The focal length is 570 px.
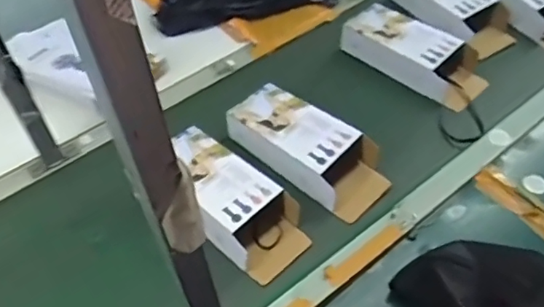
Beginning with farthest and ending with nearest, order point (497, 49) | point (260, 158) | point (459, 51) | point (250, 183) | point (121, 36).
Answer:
1. point (497, 49)
2. point (459, 51)
3. point (260, 158)
4. point (250, 183)
5. point (121, 36)

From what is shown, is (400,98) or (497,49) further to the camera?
(497,49)

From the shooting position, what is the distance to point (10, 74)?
745 millimetres

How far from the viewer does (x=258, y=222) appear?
0.79m

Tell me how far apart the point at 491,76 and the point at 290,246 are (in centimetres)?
64.1

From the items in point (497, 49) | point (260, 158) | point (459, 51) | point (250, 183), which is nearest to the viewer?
point (250, 183)

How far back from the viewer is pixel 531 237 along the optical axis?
0.76m

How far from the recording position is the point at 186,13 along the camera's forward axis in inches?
46.70

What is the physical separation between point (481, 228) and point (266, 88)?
1.288 feet

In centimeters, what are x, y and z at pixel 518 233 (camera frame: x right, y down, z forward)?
(34.0, 11.0, 76.5)

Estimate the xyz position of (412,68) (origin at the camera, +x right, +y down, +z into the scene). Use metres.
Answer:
(0.232, -0.139, 0.930)

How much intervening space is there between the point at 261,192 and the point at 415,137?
0.33 m

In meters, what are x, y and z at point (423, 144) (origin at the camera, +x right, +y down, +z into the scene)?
(0.257, -0.016, 0.953)

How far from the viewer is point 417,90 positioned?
37.10 inches

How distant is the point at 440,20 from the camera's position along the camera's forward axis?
1042 millimetres

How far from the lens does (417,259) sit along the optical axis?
2.279ft

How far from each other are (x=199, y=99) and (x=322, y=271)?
16.77 inches

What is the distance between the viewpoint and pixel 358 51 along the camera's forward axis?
99.1cm

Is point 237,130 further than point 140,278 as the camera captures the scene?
Yes

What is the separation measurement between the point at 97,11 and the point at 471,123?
2.385ft

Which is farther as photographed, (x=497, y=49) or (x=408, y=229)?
(x=497, y=49)

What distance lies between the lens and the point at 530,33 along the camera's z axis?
1.03 metres

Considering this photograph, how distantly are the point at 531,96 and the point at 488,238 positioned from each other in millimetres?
434
